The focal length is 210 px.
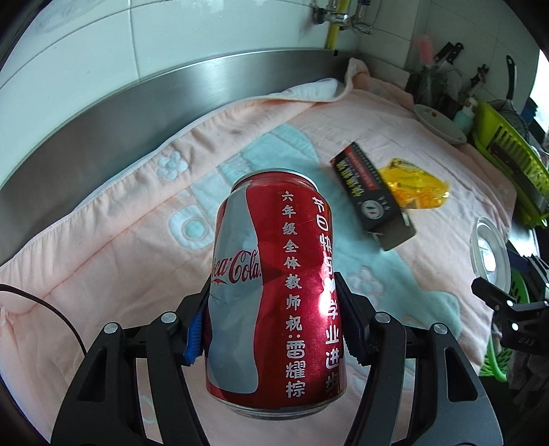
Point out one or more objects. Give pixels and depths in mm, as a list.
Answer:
- towel (120, 240): 174 mm
- red can (274, 292): 71 mm

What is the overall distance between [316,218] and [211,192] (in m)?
0.166

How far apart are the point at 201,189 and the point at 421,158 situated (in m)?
0.372

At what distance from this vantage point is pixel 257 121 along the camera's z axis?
0.964 ft

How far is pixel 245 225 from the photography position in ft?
0.273

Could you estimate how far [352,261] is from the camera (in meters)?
0.189

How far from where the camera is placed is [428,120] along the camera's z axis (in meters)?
0.414

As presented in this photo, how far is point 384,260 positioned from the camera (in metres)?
0.191

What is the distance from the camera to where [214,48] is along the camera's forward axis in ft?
0.732

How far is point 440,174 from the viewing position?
293 millimetres

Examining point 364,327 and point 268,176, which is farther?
point 268,176

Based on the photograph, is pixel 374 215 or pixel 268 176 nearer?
pixel 268 176

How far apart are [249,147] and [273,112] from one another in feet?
0.284

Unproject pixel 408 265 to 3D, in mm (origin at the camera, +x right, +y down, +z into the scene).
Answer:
(140, 46, 188)

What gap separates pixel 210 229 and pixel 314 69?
41.3 centimetres

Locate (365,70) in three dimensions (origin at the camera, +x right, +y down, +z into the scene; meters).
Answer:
(0.261, -0.442, 0.462)

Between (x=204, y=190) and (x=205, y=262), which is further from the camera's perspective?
(x=204, y=190)

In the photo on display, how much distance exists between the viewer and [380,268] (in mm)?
186
